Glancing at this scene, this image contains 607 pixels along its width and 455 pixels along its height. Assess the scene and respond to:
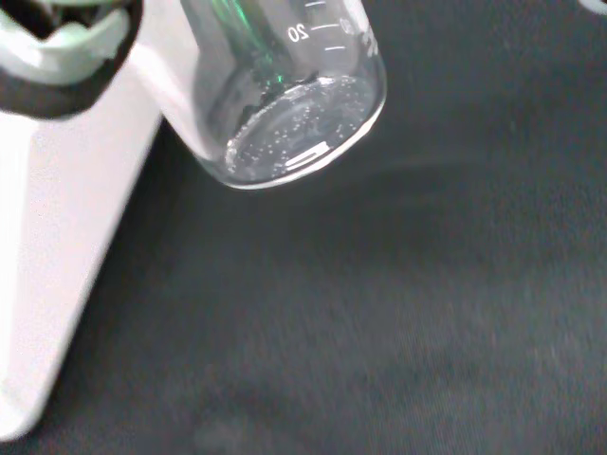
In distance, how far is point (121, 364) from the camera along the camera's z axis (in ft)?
0.564

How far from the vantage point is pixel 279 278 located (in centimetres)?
18.9

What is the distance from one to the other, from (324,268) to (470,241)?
0.158 ft

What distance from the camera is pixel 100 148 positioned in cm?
21.2

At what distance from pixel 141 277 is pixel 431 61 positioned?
0.182 m

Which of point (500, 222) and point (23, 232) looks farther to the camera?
point (500, 222)

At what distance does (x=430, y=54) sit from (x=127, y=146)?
16.0 centimetres

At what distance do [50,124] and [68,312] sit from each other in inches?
2.31

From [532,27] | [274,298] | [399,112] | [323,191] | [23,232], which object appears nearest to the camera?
[23,232]

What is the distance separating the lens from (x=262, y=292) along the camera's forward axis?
0.185 m

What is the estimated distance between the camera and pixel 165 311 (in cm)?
18.6

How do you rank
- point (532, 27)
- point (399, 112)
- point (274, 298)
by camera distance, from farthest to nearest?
point (532, 27) > point (399, 112) > point (274, 298)

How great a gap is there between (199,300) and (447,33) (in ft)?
0.699

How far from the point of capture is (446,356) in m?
0.157

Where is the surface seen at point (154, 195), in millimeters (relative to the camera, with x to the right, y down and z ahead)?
(-62, -13, 237)

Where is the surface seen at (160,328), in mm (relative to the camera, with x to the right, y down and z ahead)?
(-45, 31, 180)

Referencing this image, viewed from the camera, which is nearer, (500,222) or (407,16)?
(500,222)

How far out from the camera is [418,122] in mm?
249

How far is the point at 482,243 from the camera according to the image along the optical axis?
187mm

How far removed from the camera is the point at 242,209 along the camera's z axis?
221 mm

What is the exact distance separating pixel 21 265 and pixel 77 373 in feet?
0.121

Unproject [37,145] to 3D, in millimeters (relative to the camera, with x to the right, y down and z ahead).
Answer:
(-80, -25, 173)

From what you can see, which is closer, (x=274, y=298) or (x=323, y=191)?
(x=274, y=298)
